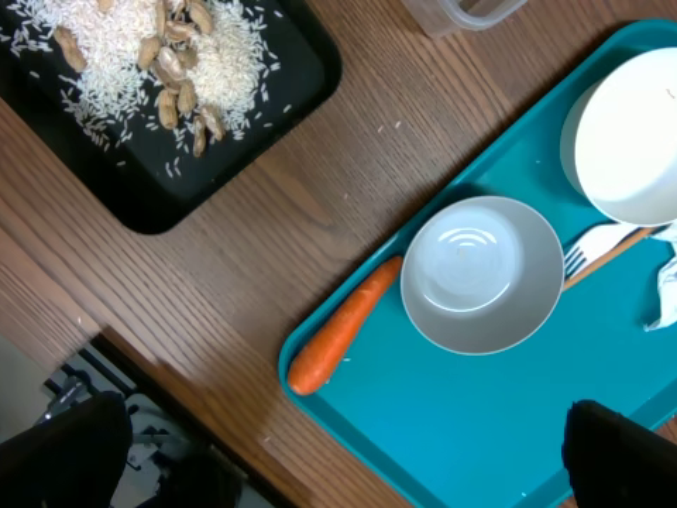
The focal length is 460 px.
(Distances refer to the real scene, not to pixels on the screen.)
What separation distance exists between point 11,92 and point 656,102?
0.466 meters

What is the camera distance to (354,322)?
0.359 metres

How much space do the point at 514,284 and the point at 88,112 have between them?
1.138 ft

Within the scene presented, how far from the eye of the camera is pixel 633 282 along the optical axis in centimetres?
38.1

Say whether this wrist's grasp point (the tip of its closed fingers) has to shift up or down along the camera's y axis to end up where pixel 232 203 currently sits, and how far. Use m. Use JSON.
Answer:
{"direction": "up", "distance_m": 0.072}

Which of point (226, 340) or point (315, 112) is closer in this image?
point (315, 112)

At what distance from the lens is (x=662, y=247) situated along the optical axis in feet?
1.225

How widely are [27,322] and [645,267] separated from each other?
1.673 ft

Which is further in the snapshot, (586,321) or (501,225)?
(586,321)

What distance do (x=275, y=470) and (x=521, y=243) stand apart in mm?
293

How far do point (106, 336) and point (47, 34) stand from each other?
0.736 feet

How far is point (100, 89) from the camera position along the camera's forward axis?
32.3cm

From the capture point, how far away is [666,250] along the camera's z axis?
374 mm

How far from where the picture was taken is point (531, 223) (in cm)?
34.3

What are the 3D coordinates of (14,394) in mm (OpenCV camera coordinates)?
(-664, 288, 945)

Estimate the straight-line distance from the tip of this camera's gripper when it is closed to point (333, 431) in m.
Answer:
0.320

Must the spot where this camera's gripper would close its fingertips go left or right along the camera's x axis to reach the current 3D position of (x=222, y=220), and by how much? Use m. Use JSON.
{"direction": "left", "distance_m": 0.090}

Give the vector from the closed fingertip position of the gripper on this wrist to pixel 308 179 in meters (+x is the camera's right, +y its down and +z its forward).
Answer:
(-0.024, -0.090, 0.254)

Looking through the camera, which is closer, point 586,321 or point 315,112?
point 315,112

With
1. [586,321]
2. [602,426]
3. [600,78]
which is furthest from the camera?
[586,321]

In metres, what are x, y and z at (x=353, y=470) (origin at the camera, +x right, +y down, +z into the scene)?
(0.014, 0.199, 0.419)

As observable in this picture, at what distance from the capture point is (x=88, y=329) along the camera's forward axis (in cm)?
37.2

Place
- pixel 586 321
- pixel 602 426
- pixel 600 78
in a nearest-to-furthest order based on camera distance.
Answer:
pixel 602 426 < pixel 600 78 < pixel 586 321

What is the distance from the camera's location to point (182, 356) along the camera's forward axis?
382 millimetres

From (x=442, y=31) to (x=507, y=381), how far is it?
0.953ft

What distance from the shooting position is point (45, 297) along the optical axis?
0.364 metres

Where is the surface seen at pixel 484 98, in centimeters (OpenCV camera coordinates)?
(10.9, -11.7, 34.0)
